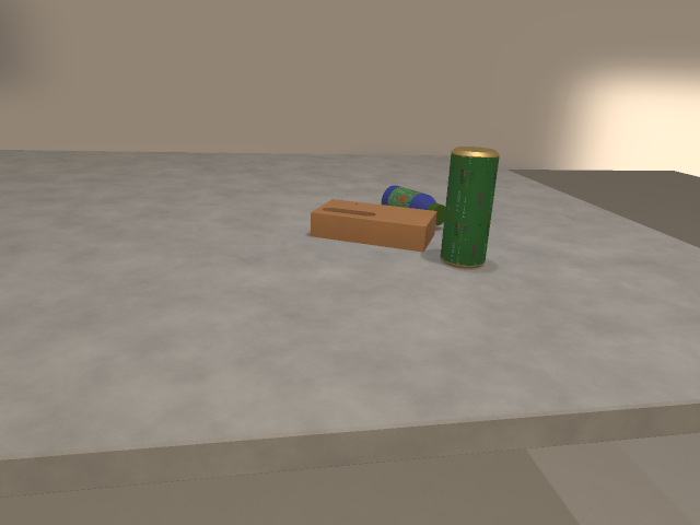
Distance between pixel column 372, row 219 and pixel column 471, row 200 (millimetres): 140
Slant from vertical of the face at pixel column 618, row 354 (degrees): 90
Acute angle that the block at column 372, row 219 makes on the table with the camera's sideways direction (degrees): 18
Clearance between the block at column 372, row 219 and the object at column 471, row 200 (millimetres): 26
